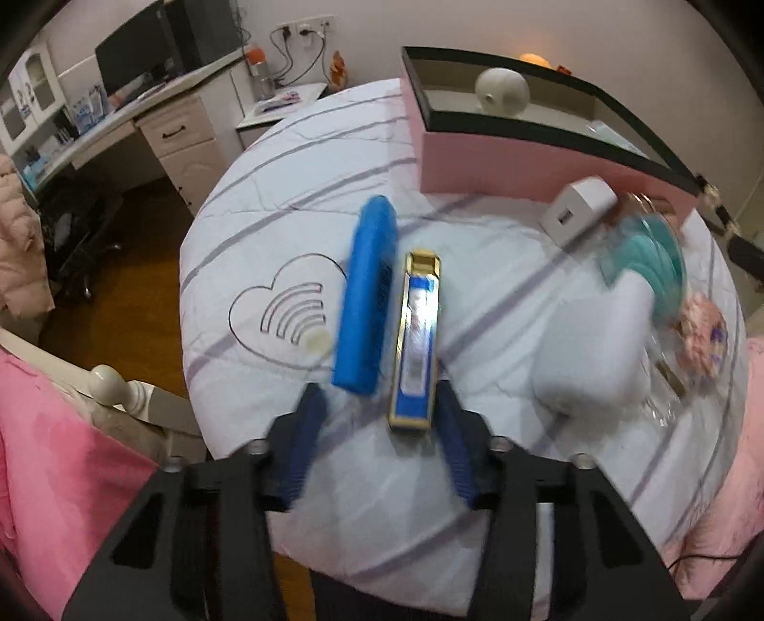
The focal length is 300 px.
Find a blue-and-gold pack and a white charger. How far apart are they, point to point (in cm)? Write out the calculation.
Blue-and-gold pack: at (415, 344), depth ≈ 11.2 cm
White charger: at (578, 211), depth ≈ 13.2 cm
Difference across the image ≈ 12.3 cm
Depth difference = 13.2 - 11.2 = 2.0 cm
Distance = √(difference across the image² + depth difference²) = √(12.3² + 2.0²) = 12.5 cm
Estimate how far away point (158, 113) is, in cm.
61.6
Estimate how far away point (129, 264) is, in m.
1.17
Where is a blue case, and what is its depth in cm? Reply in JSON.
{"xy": [367, 296], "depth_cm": 11.5}
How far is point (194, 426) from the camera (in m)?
0.49
